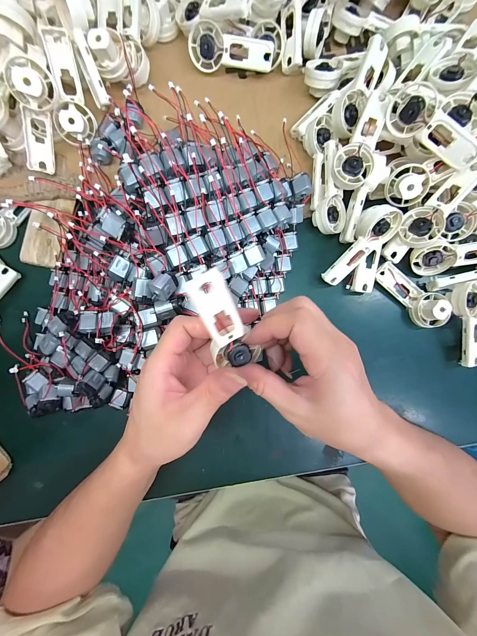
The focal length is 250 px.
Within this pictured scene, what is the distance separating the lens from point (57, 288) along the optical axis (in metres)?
0.285

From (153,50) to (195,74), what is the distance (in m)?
0.051

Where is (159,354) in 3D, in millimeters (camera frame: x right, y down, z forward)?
(-58, 27, 188)

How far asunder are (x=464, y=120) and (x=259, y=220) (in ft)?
0.670

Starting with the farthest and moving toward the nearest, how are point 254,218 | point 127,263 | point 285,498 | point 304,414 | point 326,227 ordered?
1. point 285,498
2. point 326,227
3. point 254,218
4. point 127,263
5. point 304,414

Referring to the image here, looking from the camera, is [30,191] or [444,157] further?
[30,191]

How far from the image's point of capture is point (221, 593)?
0.815 feet

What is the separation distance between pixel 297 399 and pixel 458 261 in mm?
246

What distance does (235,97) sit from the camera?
0.305 metres

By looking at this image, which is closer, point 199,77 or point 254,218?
point 254,218

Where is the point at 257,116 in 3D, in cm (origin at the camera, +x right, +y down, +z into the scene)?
(2.3, -24.3, 30.5)

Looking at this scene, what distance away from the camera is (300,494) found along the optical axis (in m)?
0.365

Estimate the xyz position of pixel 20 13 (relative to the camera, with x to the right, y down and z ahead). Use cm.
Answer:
(-19.8, -27.6, 22.9)

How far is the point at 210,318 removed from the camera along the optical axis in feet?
0.550

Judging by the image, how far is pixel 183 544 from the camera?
0.327 meters

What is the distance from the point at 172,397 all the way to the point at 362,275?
24.0cm

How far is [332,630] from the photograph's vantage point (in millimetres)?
198

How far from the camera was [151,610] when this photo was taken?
249mm

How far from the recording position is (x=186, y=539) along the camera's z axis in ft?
1.093

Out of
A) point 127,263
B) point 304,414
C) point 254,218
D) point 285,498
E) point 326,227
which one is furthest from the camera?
point 285,498

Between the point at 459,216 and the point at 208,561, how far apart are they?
0.473m

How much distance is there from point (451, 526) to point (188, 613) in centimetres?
25.7

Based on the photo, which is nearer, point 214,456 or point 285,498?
point 214,456
